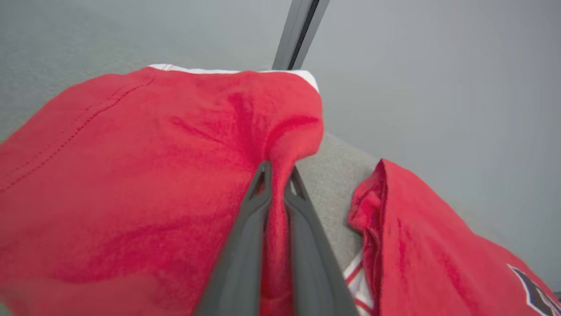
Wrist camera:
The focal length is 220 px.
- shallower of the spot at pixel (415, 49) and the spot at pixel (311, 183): The spot at pixel (311, 183)
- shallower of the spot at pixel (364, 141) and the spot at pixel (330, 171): The spot at pixel (330, 171)
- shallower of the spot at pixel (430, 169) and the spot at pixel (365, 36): The spot at pixel (365, 36)
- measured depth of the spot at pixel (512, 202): 0.501 metres
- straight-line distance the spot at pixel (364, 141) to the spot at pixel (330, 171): 0.366 metres
